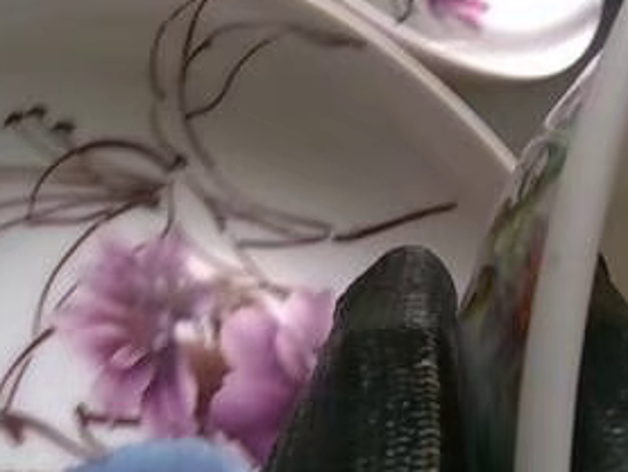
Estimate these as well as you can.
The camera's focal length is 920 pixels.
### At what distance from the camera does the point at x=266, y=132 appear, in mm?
171

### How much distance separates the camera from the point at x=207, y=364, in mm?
153

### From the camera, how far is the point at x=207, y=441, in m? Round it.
0.15

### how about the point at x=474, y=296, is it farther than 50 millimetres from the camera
Yes

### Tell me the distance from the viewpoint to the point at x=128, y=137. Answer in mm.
155

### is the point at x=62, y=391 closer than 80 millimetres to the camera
No

